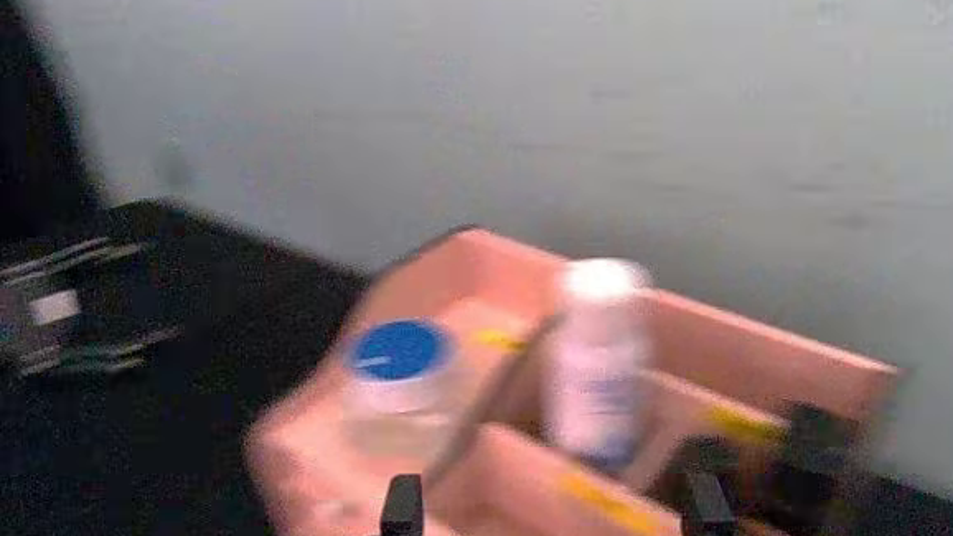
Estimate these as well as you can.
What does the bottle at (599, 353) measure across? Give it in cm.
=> Best guess: 4.4 cm.
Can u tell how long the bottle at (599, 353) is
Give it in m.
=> Best guess, 0.100 m.
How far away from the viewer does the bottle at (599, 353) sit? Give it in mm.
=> 284 mm.
